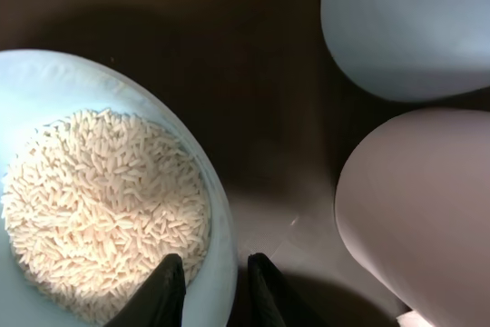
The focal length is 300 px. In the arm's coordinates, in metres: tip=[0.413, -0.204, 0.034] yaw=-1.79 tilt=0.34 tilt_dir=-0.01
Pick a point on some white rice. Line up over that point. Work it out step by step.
White rice: at (105, 209)
Where the gripper would land: (219, 229)
Offset right in the picture ~ -0.048 m
Offset up in the picture ~ 0.011 m
Picture right, in the arm's axes = (cos(yaw), sin(yaw)) = (cos(-1.79), sin(-1.79)) = (-0.217, -0.976)
Picture up, in the arm's axes = (-sin(yaw), cos(yaw)) = (0.976, -0.217)
Move = offset right * picture right + offset up * picture up = -0.048 * (-0.217, -0.976) + 0.011 * (0.976, -0.217) = (0.021, 0.044) m
Target = tip + move = (0.413, -0.204) + (0.021, 0.044) = (0.434, -0.160) m
Distance to move = sqrt(0.021**2 + 0.044**2) = 0.049 m
Lined up before moving (within 0.02 m)? 0.049 >= 0.02, so no
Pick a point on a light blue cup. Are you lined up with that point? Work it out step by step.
Light blue cup: at (413, 45)
Where the gripper would land: (219, 229)
Offset right in the picture ~ 0.054 m
Offset up in the picture ~ 0.068 m
Picture right, in the arm's axes = (cos(yaw), sin(yaw)) = (cos(-1.79), sin(-1.79)) = (-0.217, -0.976)
Picture up, in the arm's axes = (-sin(yaw), cos(yaw)) = (0.976, -0.217)
Move = offset right * picture right + offset up * picture up = 0.054 * (-0.217, -0.976) + 0.068 * (0.976, -0.217) = (0.055, -0.067) m
Target = tip + move = (0.413, -0.204) + (0.055, -0.067) = (0.468, -0.271) m
Distance to move = sqrt(0.055**2 + (-0.067)**2) = 0.087 m
Lined up (within 0.02 m)? 0.087 >= 0.02, so no
